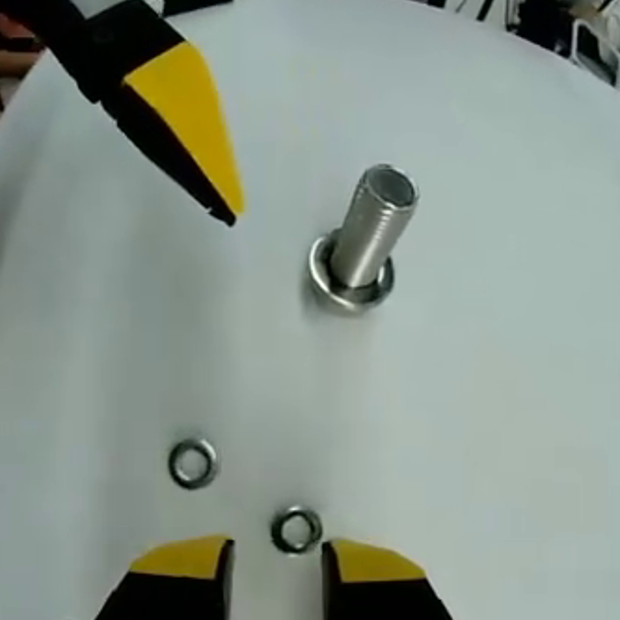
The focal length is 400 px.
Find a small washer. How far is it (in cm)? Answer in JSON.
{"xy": [295, 529], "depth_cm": 13.9}
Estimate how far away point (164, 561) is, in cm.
8.7
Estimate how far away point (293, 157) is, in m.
0.187
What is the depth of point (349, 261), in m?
0.136
